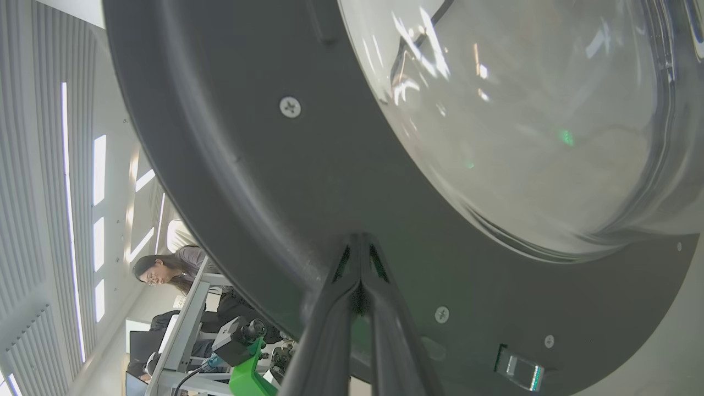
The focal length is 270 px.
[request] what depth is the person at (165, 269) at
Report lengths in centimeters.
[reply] It's roughly 149.2 cm from the lens.
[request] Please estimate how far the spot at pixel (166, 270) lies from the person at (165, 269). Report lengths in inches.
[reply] My estimate is 0.3 in.
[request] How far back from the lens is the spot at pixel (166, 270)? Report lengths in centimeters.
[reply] Roughly 149.2 cm from the viewpoint.
